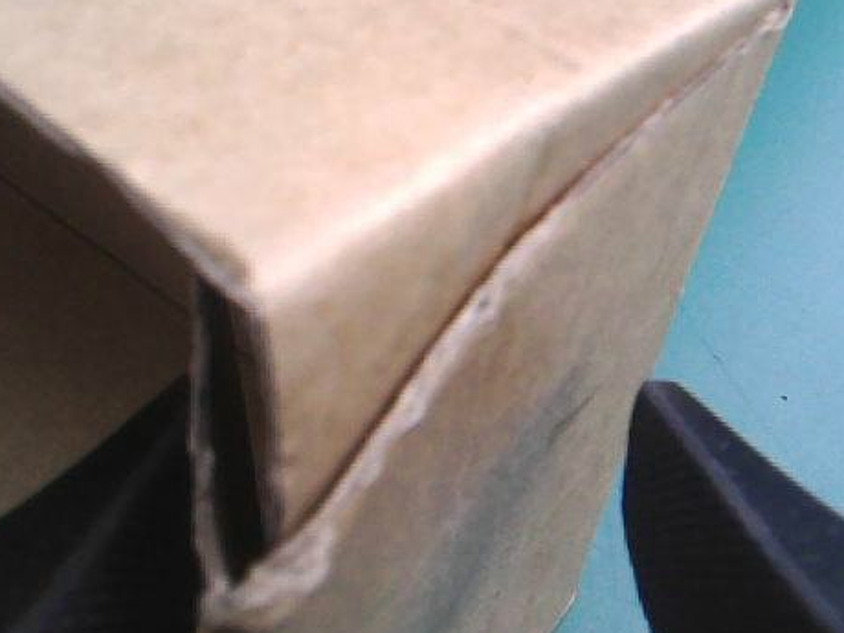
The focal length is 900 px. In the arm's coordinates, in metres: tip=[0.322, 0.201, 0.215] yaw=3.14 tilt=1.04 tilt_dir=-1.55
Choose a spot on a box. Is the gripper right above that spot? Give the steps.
Box: at (287, 57)
Where the gripper would land: (427, 441)
Error right in the image ≈ -0.012 m
Error up in the image ≈ 0.011 m
Image right, in the arm's axes = (cos(yaw), sin(yaw)) = (cos(3.14), sin(3.14)) = (-1.000, 0.002)
Image up, in the arm's axes = (-sin(yaw), cos(yaw)) = (-0.002, -1.000)
Move = error right × image right + error up × image up = -0.012 × (-1.000, 0.002) + 0.011 × (-0.002, -1.000) = (0.012, -0.011) m
Target = tip + move = (0.322, 0.201) + (0.012, -0.011) = (0.334, 0.190) m
Distance to move = √(0.012² + (-0.011)²) = 0.016 m
Lined up (within 0.02 m)? 0.016 < 0.02, so yes
